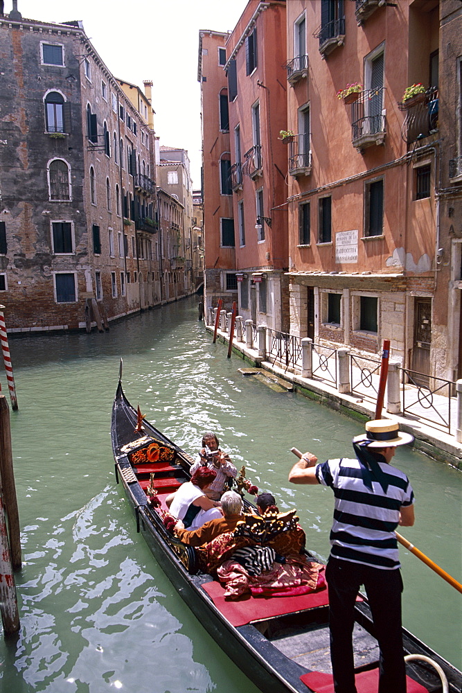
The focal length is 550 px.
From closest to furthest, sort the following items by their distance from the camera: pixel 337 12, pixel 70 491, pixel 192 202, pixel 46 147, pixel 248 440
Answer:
pixel 70 491
pixel 248 440
pixel 337 12
pixel 46 147
pixel 192 202

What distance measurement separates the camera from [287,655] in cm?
319

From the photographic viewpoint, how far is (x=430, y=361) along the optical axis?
8953 millimetres

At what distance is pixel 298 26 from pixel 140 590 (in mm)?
14090

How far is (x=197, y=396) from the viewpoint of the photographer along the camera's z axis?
36.4 feet

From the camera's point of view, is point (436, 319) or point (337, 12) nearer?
point (436, 319)

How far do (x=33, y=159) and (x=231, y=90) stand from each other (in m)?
8.20

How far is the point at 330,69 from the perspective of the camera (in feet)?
39.9

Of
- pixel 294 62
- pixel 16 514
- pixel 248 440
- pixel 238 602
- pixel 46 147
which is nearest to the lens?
pixel 238 602

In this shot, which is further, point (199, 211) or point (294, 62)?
point (199, 211)

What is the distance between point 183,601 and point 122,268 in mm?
25620

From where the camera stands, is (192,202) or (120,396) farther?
(192,202)

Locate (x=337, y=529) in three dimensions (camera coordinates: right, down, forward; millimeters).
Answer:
(514, 880, 2629)

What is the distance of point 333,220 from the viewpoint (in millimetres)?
12312

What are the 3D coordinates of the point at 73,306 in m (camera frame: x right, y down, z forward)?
(-6.53, -1.65, 22.62)

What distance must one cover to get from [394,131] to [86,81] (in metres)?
17.3

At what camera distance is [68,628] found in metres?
4.16

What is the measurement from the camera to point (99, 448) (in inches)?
323

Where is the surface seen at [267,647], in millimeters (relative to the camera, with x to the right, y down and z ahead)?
(213, 1748, 3166)

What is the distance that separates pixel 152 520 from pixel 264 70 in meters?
15.2

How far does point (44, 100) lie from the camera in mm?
21547

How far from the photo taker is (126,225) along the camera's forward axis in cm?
2991

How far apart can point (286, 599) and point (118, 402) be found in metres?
5.67
